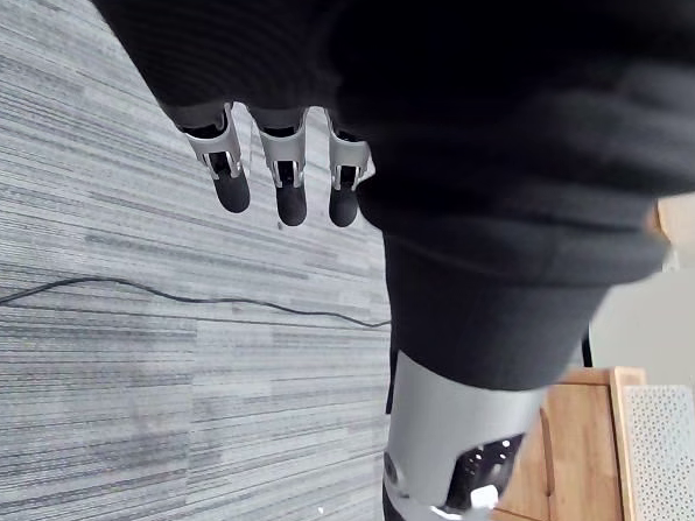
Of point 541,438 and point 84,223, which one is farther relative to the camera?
point 541,438

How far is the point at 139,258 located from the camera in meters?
0.62

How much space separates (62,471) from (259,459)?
318mm

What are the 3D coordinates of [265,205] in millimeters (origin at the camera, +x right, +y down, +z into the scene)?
(-188, -125, 816)

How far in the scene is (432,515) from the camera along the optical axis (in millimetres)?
94

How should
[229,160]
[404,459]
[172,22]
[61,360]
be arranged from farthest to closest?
[61,360] → [229,160] → [404,459] → [172,22]

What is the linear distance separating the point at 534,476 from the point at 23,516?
107.9 centimetres

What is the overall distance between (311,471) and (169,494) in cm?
29.9

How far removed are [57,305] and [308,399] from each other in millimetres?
501

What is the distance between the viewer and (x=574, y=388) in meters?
0.91

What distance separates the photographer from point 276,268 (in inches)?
31.89

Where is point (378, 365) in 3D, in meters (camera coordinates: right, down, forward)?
(0.086, 0.293, 0.974)

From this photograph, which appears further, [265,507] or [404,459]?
[265,507]

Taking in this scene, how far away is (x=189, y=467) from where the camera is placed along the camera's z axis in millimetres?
621

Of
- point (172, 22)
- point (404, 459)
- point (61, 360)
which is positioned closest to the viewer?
point (172, 22)

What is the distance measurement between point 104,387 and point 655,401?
1.14 m

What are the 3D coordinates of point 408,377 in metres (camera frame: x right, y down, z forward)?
(0.016, 0.030, 0.091)

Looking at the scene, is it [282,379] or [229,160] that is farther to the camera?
[282,379]

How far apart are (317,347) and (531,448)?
26.35 inches

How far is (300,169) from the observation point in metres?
0.16

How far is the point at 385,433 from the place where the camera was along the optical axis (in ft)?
3.11

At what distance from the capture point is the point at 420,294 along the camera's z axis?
0.07 meters

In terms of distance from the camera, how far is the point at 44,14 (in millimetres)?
588
